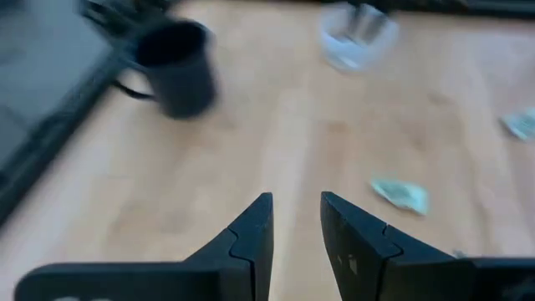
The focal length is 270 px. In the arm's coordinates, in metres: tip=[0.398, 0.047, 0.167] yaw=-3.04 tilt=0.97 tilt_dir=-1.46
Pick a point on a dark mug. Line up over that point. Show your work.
Dark mug: at (165, 53)
Going straight down, the gripper lands at: (283, 282)
Offset right in the image: about -0.151 m
Offset up in the image: about 0.266 m
Image right, in the arm's axes = (cos(yaw), sin(yaw)) = (cos(-3.04), sin(-3.04)) = (-0.995, -0.101)
Image up, in the arm's axes = (-sin(yaw), cos(yaw)) = (0.101, -0.995)
Move = offset right * image right + offset up * image up = -0.151 * (-0.995, -0.101) + 0.266 * (0.101, -0.995) = (0.177, -0.249) m
Goal = tip + move = (0.398, 0.047) + (0.177, -0.249) = (0.575, -0.202) m
Length of the move = sqrt(0.177^2 + (-0.249)^2) = 0.305 m
Lined up already (within 0.02 m)? 0.305 >= 0.02, so no
